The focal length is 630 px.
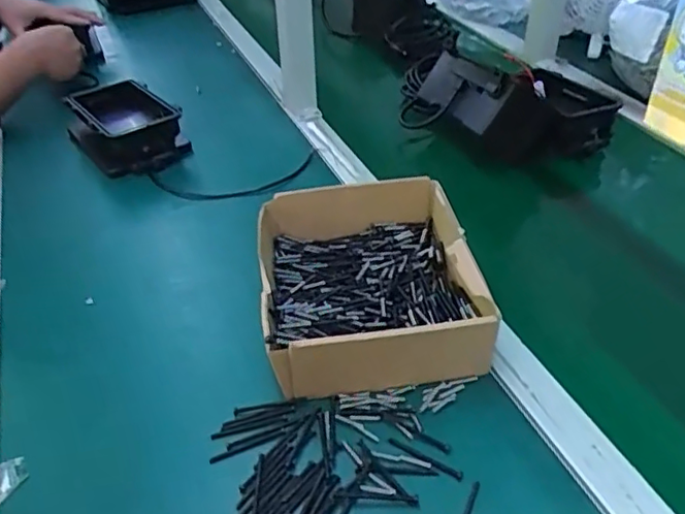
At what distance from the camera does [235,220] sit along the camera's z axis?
0.738m

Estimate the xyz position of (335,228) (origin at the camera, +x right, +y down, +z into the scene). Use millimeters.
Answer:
(-7, -30, 668)

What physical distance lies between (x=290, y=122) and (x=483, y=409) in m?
0.586

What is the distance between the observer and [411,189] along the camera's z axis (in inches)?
25.70

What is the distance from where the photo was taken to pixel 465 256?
57.0 centimetres

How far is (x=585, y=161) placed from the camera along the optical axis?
830 mm

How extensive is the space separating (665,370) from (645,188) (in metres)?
0.370

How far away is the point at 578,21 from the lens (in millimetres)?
1001

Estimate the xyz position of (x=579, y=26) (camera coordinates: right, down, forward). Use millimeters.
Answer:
(380, -370, 1006)

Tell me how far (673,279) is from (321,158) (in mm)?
687

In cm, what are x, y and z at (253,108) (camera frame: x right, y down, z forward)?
(-14.9, -24.6, 104.1)

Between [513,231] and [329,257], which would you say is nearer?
[329,257]

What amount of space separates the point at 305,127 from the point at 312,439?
54.0 centimetres

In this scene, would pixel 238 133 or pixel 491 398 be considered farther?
pixel 238 133

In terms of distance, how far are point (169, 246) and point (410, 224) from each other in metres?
0.281

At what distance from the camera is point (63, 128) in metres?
0.944

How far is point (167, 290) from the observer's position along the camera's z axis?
2.180ft

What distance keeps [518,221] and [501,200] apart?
6.1 centimetres

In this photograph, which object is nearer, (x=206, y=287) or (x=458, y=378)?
(x=458, y=378)

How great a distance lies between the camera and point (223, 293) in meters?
0.638

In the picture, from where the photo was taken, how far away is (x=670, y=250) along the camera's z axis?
1.072 meters

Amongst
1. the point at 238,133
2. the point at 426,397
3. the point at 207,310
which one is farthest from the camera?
the point at 238,133

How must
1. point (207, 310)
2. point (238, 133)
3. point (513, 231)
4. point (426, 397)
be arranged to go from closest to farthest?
point (426, 397) < point (207, 310) < point (513, 231) < point (238, 133)
